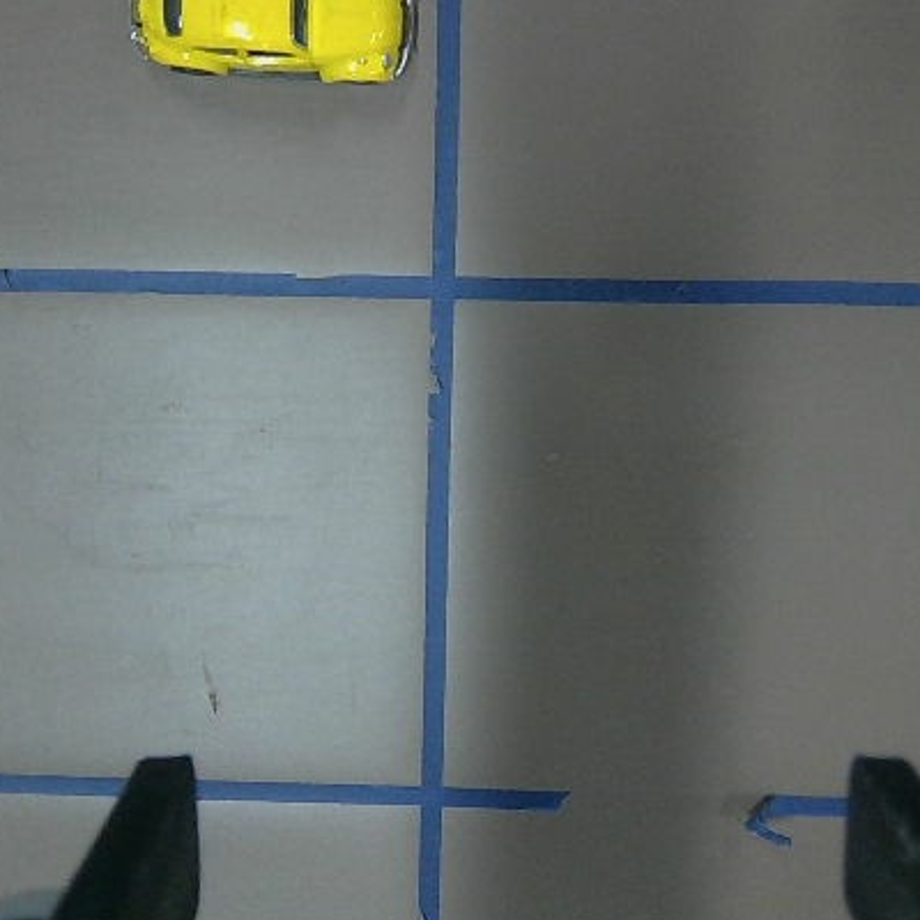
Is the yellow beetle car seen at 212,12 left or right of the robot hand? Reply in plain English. I'd say left.
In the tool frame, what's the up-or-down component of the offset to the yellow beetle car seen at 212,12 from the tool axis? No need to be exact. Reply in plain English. 18 cm up.
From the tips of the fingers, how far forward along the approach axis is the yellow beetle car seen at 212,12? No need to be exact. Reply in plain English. The yellow beetle car seen at 212,12: 27 cm.
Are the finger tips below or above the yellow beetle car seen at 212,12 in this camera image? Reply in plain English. The finger tips appear below the yellow beetle car seen at 212,12 in the camera image.
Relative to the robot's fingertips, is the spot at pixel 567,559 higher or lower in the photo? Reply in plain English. The spot at pixel 567,559 is higher in the photo.
